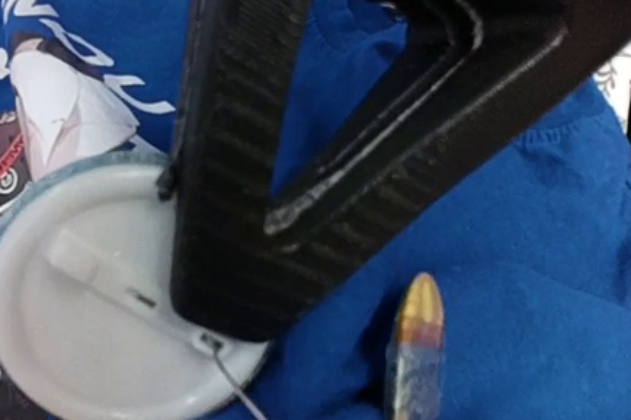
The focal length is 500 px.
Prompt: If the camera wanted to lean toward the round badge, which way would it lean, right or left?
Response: left

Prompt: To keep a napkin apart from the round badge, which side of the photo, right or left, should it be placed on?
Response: right

